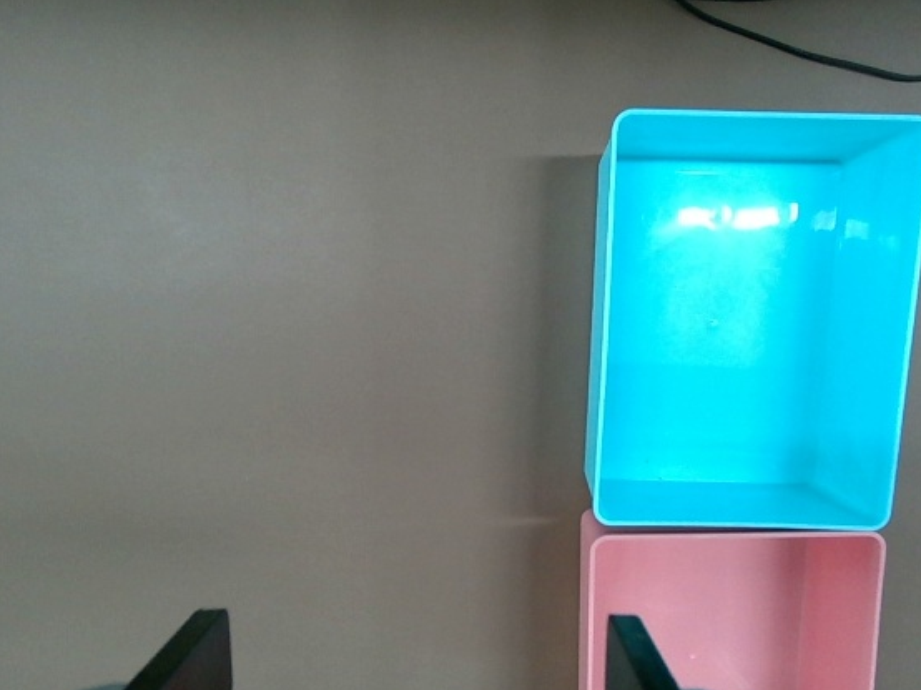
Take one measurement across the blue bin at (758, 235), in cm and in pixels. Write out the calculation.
Actual size: about 32.3 cm
Opposite edges: (749, 526), (769, 114)
Apparent size = sqrt((769 - 749)^2 + (526 - 114)^2) = 412 px
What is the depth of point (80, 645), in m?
0.643
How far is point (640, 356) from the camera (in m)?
0.600
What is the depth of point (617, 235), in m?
0.586
